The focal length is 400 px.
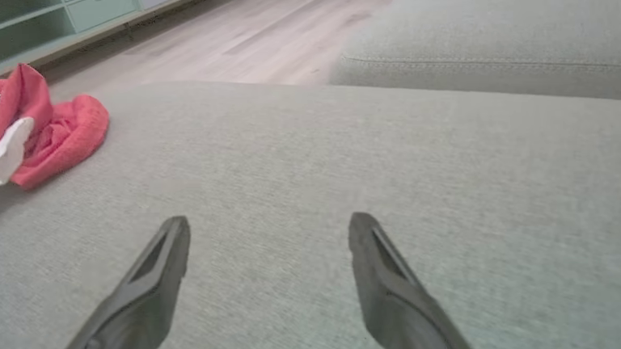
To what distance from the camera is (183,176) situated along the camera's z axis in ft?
0.812

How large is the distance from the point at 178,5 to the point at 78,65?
1.001m

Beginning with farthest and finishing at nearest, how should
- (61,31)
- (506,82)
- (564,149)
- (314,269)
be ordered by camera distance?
(61,31)
(506,82)
(564,149)
(314,269)

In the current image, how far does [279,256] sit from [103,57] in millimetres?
2415

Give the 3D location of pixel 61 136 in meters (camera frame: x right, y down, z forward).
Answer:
(-0.198, -0.031, 0.298)

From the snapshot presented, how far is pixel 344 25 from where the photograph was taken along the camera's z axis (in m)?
1.896

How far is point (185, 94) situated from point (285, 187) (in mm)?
242

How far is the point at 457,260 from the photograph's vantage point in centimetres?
16.0

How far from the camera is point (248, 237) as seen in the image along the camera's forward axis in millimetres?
189

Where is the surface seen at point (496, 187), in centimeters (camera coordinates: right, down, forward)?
(8.6, 0.6, 19.5)

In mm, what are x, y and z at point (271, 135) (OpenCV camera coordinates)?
(-28, -27, 280)

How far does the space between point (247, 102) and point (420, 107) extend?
0.489ft

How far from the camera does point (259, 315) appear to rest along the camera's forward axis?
0.151 m

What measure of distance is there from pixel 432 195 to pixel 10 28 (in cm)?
223.2

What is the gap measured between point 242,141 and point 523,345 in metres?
0.202

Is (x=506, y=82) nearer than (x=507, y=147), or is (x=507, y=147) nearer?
(x=507, y=147)

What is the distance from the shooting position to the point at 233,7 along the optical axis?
2.722 m

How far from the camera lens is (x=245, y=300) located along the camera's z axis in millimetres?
157

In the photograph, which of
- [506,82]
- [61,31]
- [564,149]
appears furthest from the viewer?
[61,31]

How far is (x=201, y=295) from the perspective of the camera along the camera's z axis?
6.44 inches

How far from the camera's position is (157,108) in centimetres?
37.8

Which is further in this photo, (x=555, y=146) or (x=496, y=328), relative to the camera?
(x=555, y=146)
